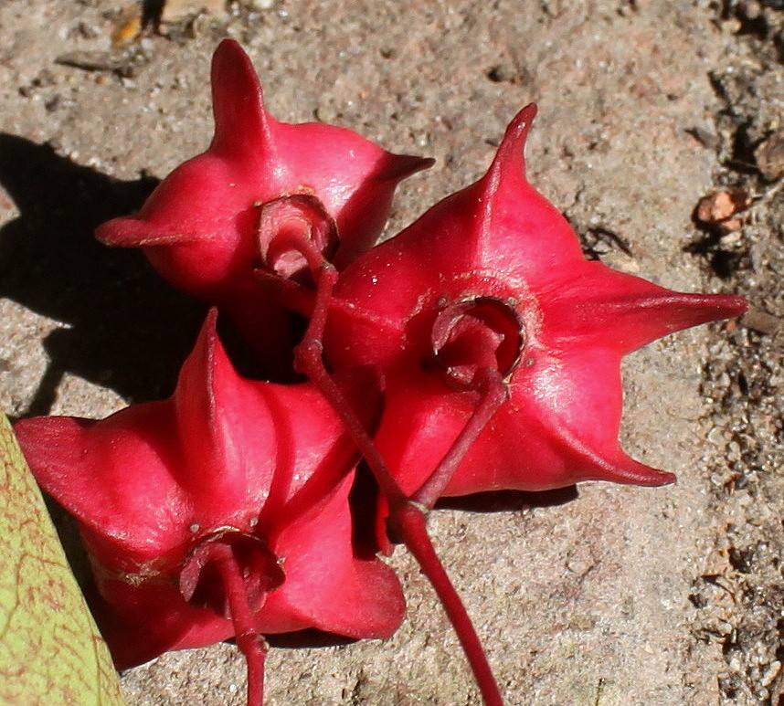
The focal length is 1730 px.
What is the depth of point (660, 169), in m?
0.189
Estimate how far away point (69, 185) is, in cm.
18.4
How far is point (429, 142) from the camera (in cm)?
19.0
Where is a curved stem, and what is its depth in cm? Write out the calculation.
Position in the image: (389, 486)
Edges: (309, 252), (503, 701)
Size in the image = sqrt((503 - 309)**2 + (701 - 252)**2) = 489 px
Actual size ~ 3.7 cm
Distance from the camera = focal length * actual size / size in the image = 1730 * 3.7 / 489 = 13.1 cm
